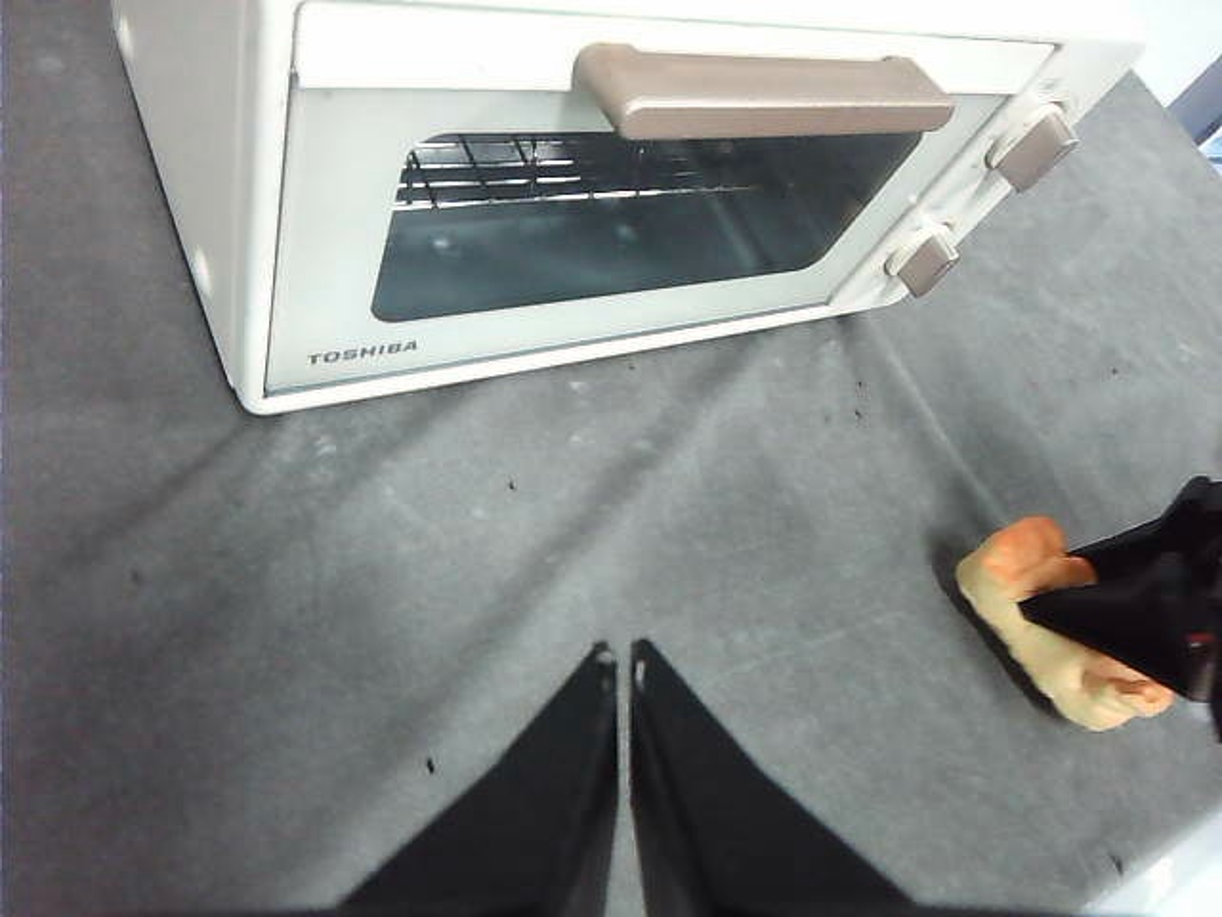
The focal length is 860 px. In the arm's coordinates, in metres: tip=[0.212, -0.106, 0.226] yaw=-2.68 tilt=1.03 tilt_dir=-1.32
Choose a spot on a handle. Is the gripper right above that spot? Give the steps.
Handle: at (659, 96)
Spot straight below the gripper: (422, 890)
Gap right in the picture ≈ 0.010 m
Gap up in the picture ≈ 0.155 m
Picture right, in the arm's axes = (cos(yaw), sin(yaw)) = (cos(-2.68), sin(-2.68)) = (-0.895, -0.445)
Picture up, in the arm's axes = (-sin(yaw), cos(yaw)) = (0.445, -0.895)
Move = gap right · picture right + gap up · picture up = 0.010 · (-0.895, -0.445) + 0.155 · (0.445, -0.895) = (0.060, -0.143) m
Target = tip + move = (0.212, -0.106) + (0.060, -0.143) = (0.272, -0.249) m
Distance to move = √(0.060² + (-0.143)²) = 0.155 m
Lined up (within 0.02 m)? 0.155 ≥ 0.02, so no
